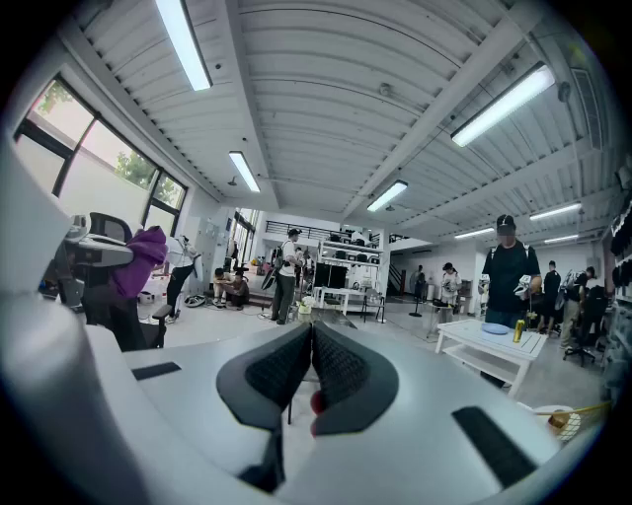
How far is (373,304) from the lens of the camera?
11.151ft

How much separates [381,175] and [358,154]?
0.51m

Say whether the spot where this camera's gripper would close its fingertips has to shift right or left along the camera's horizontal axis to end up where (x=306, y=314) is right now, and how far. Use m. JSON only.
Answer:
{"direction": "left", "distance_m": 0.090}

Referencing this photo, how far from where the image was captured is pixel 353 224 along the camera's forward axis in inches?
173.87

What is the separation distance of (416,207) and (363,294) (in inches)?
101.42

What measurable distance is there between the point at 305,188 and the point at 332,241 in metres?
1.53

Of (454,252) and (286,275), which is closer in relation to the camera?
(286,275)

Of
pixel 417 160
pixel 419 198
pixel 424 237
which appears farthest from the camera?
pixel 424 237

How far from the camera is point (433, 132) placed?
126.7 cm

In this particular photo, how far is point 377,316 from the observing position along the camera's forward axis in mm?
3606

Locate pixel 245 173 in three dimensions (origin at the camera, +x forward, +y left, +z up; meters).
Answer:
(2.232, 1.195, 1.307)

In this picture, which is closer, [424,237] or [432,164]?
[432,164]

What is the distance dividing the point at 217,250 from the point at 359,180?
158.48 inches

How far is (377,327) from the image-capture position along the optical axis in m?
2.94

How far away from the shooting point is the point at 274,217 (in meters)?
5.01

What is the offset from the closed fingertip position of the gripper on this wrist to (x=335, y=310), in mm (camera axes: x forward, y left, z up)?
(1677, -248, -700)

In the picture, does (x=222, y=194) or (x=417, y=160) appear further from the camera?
(x=222, y=194)

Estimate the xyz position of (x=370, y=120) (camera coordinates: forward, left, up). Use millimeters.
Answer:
(1393, -654, 1546)

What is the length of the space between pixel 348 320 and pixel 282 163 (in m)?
2.70

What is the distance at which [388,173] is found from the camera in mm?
2074

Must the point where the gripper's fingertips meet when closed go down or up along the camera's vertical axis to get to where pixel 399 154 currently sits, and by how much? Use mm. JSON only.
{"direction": "up", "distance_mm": 1344}

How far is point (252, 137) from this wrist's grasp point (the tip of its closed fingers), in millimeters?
2381

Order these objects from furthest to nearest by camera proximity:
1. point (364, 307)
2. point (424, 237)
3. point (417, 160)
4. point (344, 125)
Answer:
point (424, 237) > point (364, 307) > point (417, 160) > point (344, 125)

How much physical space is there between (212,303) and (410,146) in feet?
14.54

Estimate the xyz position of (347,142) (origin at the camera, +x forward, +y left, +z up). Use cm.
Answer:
(182.2, -43.9, 152.2)

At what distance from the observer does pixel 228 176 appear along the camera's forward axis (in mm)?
2978

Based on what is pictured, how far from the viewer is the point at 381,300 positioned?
11.596 feet
